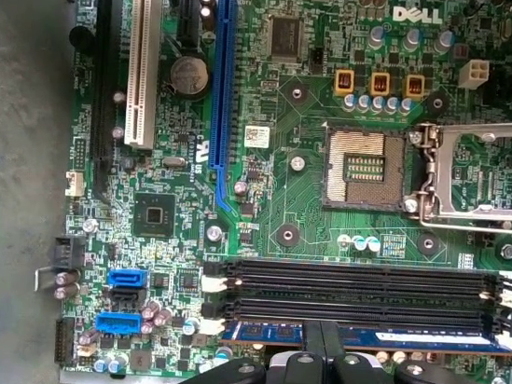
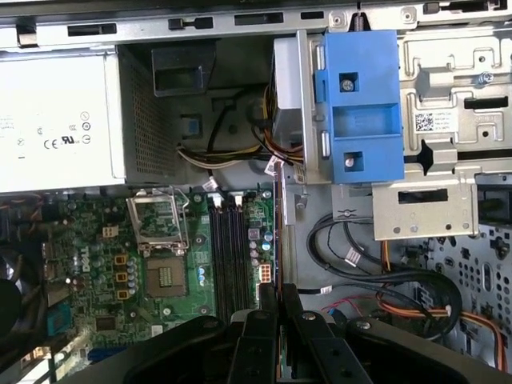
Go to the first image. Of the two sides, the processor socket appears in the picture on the right.
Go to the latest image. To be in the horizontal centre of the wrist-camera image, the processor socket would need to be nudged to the right.
